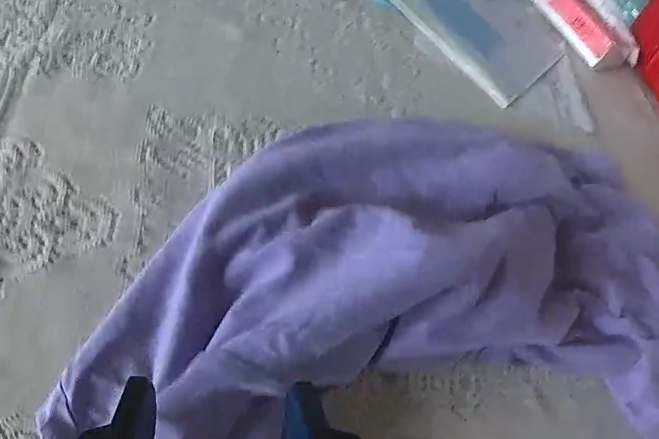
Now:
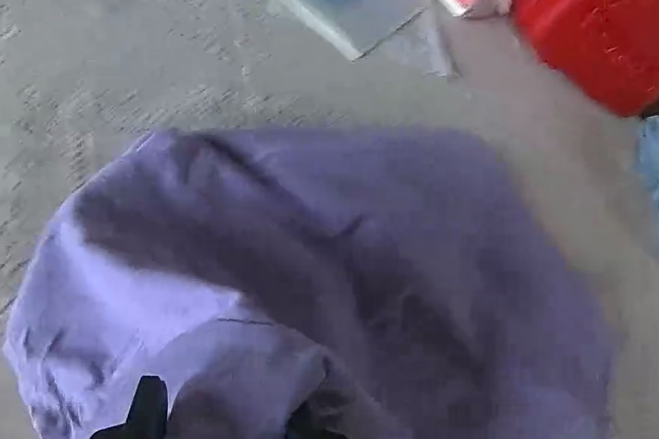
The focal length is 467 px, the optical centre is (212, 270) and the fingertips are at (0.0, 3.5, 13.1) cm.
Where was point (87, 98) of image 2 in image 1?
[223, 128]
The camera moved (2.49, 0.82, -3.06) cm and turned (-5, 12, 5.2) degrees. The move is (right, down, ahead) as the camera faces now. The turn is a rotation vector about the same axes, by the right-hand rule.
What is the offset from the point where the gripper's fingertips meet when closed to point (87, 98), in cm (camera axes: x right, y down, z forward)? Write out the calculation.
In image 1: (223, 128)
Lens distortion: too large to triangulate
Depth by eye ~ 27.0 cm
Right of the camera ~ -7.8 cm
Down from the camera ~ -10.7 cm
Offset = (right, down, depth) - fingertips = (-7.8, -10.7, 27.0) - (0.0, 3.5, 13.1) = (-7.8, -14.2, 13.9) cm
Between the fingers? no
